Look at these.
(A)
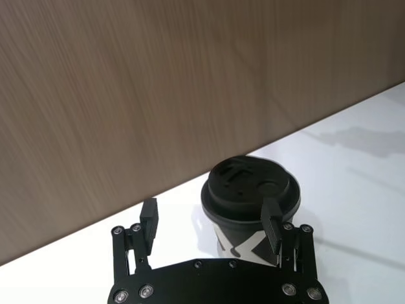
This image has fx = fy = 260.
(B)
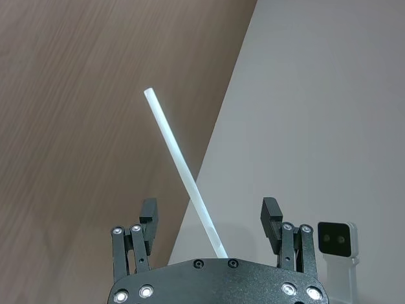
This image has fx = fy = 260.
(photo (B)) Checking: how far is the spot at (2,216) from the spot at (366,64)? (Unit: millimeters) 670 millimetres.
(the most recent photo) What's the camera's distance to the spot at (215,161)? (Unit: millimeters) 700 millimetres.
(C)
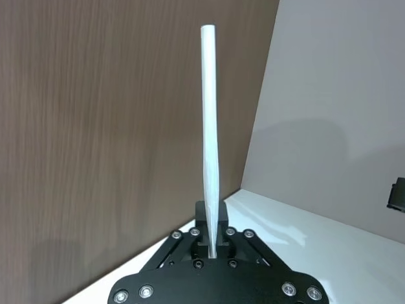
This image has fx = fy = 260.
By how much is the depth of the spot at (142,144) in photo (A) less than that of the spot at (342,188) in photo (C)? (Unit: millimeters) 264 millimetres.
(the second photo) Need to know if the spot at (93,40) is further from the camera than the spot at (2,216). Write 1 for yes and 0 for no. 1
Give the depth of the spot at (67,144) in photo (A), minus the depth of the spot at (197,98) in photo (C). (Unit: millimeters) -100 millimetres.
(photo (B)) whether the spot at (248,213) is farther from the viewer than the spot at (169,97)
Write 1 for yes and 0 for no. 1
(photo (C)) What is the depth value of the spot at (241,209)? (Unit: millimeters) 638 millimetres.
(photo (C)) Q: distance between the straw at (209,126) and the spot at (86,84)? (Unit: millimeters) 155 millimetres.
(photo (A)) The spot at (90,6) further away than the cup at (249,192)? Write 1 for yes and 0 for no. 1
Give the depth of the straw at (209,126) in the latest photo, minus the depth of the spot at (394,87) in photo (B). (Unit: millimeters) -324 millimetres.
